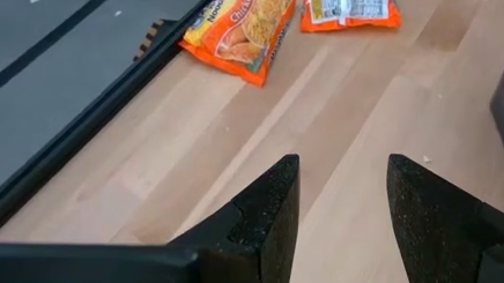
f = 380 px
### Is the packet at x=348, y=1 sitting left or right of the fingertips?
Right

### How far forward, along the gripper's axis, is the packet at x=348, y=1 from the tips of the jaws?
Approx. 385 millimeters

